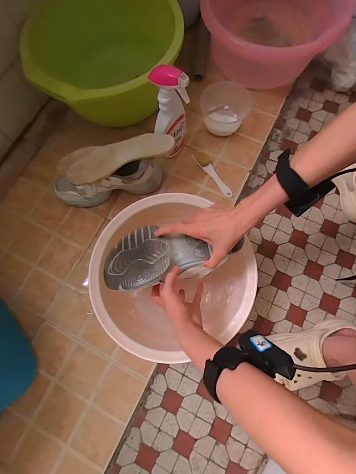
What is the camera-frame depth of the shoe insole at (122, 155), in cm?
54.9
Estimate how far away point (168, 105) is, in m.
0.541
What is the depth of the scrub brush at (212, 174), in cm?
66.0
